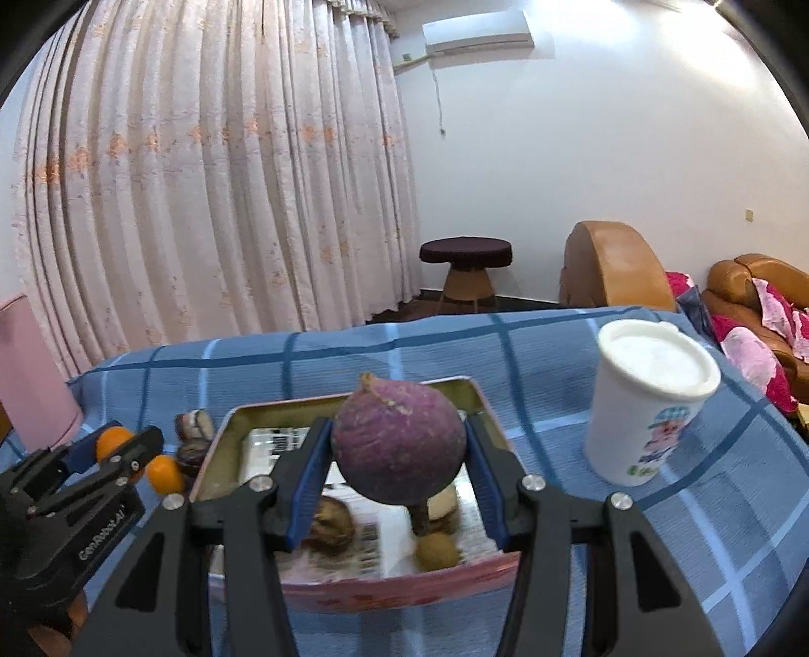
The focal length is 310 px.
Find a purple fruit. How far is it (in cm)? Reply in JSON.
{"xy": [397, 434], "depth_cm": 9.2}
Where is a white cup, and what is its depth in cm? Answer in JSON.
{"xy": [656, 377], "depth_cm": 13.2}
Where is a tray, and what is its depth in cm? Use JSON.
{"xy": [358, 587], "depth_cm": 10.4}
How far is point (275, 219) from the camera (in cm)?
126.2
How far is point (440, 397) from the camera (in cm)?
10.4
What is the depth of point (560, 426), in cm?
23.1
